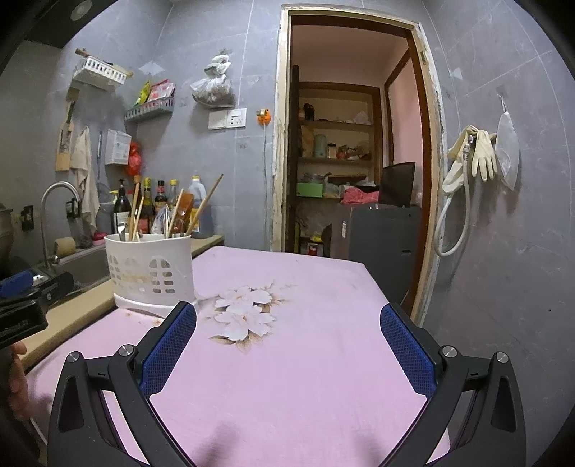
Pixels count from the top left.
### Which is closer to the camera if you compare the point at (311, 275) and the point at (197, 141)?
point at (311, 275)

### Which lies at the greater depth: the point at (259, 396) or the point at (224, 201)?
point at (224, 201)

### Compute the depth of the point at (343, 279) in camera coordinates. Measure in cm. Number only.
48.7

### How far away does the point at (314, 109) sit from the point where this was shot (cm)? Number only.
193.3

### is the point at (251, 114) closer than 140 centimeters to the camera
yep

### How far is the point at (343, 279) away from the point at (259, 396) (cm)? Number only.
35.0

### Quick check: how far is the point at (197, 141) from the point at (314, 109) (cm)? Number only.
154.9

